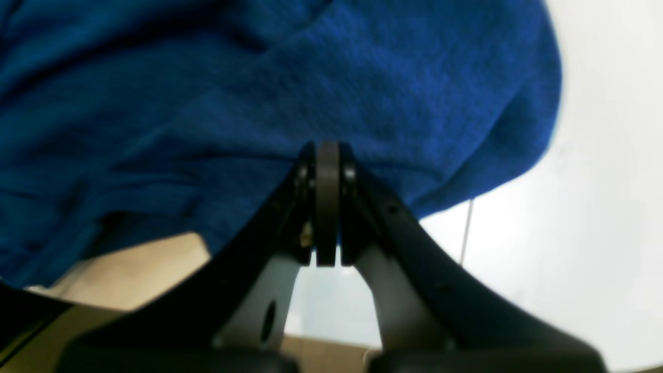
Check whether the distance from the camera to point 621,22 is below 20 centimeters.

yep

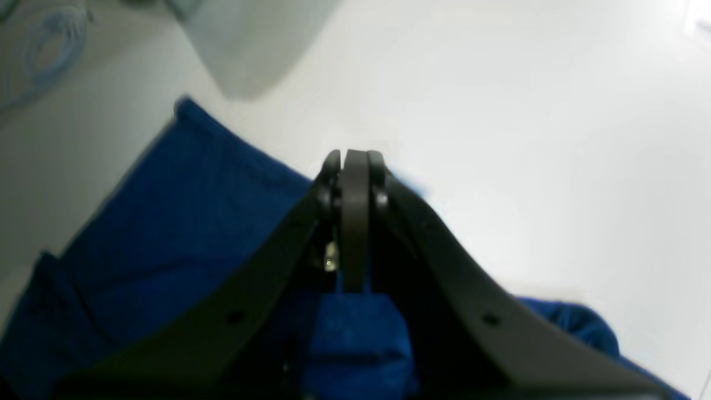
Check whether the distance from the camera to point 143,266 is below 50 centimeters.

yep

